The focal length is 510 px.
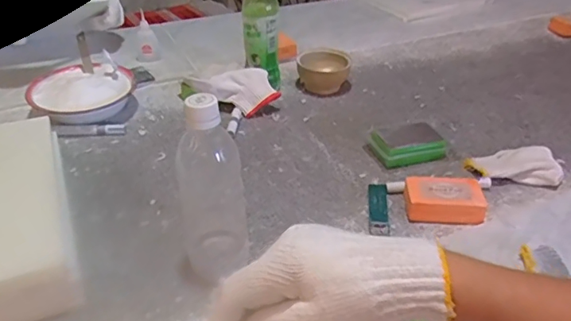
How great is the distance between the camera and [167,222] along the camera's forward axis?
0.62 m

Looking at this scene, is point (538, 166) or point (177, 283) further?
point (538, 166)

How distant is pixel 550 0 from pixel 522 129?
2.204 ft

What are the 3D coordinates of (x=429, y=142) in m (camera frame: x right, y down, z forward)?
(0.202, -0.025, 0.718)

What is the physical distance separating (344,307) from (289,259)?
0.139 ft

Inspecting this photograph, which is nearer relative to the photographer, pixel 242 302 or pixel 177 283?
pixel 242 302

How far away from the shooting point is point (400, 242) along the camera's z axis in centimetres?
31.1

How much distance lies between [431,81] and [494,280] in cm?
73.4

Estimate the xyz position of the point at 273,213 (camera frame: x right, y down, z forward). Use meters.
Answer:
(-0.015, 0.068, 0.658)

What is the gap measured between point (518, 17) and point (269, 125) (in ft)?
2.60

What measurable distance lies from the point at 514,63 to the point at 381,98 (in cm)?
31.4

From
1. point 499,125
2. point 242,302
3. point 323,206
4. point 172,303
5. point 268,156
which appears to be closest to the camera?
point 242,302

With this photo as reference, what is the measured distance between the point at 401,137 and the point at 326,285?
470mm

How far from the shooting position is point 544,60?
1035mm

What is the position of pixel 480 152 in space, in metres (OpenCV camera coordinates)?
(0.294, -0.011, 0.771)

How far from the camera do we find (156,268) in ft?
1.83

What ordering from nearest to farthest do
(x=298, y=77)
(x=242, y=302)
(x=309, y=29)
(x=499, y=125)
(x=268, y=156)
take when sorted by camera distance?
1. (x=242, y=302)
2. (x=268, y=156)
3. (x=499, y=125)
4. (x=298, y=77)
5. (x=309, y=29)

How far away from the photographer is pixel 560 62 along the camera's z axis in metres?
1.03

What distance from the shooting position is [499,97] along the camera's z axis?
91.3cm

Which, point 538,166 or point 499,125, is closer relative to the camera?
point 538,166

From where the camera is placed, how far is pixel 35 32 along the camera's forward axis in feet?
3.14

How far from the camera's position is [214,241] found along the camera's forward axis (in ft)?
1.86

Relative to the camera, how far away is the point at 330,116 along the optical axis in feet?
2.81
